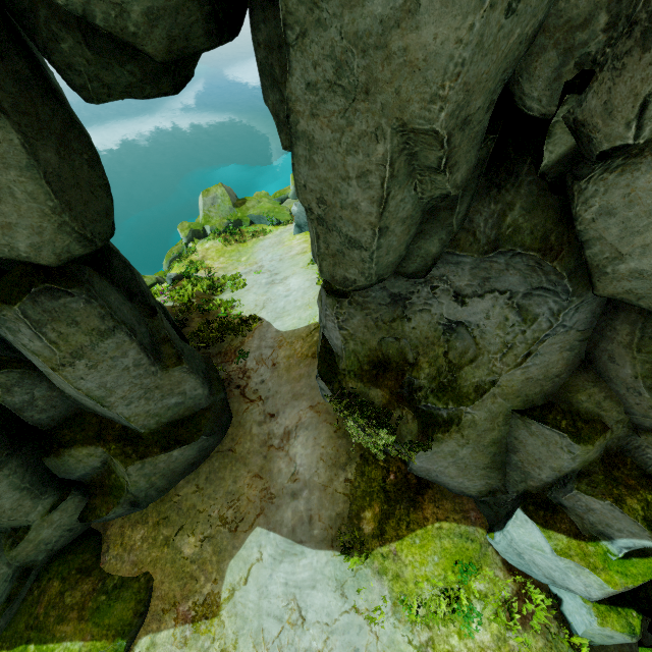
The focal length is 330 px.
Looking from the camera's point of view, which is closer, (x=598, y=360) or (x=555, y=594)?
(x=598, y=360)

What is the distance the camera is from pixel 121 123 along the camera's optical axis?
75688mm

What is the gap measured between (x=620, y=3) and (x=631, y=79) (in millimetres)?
556

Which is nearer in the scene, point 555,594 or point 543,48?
point 543,48

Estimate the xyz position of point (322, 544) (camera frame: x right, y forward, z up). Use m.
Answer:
(-0.10, 9.12, -6.11)

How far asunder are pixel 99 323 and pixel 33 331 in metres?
1.12

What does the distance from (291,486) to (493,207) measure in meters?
8.80

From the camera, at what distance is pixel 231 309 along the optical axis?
1476cm

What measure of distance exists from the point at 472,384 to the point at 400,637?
6792mm

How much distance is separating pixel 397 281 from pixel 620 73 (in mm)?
3762

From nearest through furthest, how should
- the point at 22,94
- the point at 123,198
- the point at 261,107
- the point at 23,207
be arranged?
the point at 22,94
the point at 23,207
the point at 123,198
the point at 261,107

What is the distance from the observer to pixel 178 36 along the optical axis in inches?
148

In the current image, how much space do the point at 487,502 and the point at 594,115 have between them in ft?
25.1

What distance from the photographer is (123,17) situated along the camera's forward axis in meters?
3.44

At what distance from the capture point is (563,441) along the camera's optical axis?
566cm

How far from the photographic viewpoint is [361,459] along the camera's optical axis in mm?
8383

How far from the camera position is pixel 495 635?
715 cm

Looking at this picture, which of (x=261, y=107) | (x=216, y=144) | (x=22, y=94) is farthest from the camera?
(x=261, y=107)

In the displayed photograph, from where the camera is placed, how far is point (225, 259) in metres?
20.9

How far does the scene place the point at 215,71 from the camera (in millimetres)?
77875

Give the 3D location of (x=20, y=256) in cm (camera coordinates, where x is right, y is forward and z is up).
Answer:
(-515, 550, 118)

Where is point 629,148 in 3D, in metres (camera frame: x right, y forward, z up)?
(2.60, 2.79, 1.52)

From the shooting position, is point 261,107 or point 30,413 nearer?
point 30,413
